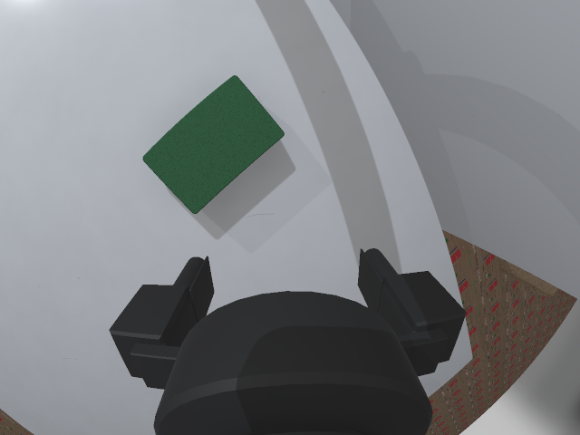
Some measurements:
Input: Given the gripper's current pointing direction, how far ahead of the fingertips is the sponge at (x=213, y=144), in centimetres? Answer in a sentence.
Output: Along the tool axis, the sponge at (x=213, y=144) sits beyond the tool tip by 11.9 cm.
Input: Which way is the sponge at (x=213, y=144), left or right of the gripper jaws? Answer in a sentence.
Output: Aligning the TCP with the sponge at (x=213, y=144) requires a shift to the left.
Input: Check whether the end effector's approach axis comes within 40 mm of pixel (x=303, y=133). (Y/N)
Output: N
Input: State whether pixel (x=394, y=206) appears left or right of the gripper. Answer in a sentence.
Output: The lateral correction needed for pixel (x=394, y=206) is to the right.
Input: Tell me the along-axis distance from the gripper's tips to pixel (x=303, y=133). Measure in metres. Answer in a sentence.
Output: The approach depth from the fingertips to pixel (x=303, y=133) is about 0.171 m.
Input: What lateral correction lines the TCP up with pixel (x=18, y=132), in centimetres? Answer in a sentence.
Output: Taken left-right from the claw, pixel (x=18, y=132) is located 29.3 cm to the left.
